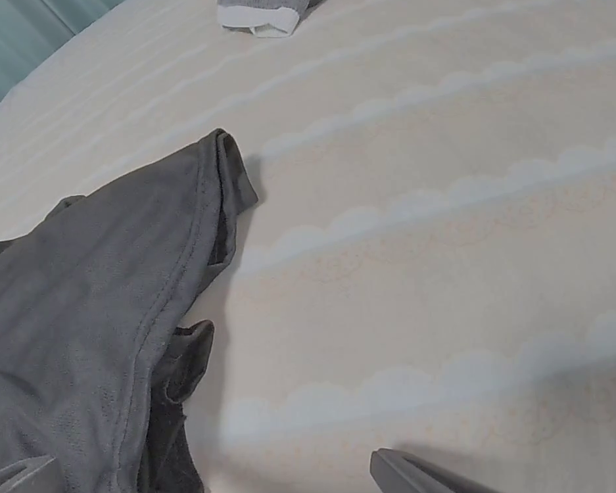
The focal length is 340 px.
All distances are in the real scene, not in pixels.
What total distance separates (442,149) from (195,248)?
5.21 inches

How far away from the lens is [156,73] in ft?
1.177

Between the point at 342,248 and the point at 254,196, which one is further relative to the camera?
the point at 254,196

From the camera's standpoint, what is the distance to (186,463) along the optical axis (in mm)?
115

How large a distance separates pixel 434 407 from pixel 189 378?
3.91 inches

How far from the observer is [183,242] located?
16.6cm

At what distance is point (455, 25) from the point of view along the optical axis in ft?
0.759

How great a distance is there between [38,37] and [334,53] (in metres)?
1.819

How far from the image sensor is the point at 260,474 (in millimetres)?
111

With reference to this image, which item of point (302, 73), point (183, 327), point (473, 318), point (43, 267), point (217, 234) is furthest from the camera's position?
point (302, 73)

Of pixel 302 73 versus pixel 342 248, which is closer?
pixel 342 248

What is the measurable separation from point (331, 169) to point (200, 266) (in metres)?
0.087

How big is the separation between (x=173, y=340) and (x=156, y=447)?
0.154 feet

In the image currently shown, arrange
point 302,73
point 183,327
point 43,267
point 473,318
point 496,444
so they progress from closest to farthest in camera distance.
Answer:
point 496,444 → point 473,318 → point 183,327 → point 43,267 → point 302,73

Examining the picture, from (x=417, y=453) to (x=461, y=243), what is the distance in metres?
0.083

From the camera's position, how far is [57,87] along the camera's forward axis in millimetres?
582

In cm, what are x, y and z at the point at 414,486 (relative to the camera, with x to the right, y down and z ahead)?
(2.9, 5.5, 7.2)

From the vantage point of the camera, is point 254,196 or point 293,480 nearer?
point 293,480

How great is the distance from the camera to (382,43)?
242mm

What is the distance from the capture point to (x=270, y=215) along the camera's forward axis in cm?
18.1

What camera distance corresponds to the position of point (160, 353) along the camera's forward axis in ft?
0.418

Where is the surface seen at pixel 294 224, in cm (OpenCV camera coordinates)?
(-0.7, -1.1, 17.4)

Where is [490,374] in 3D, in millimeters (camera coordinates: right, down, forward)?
(65, 41, 112)
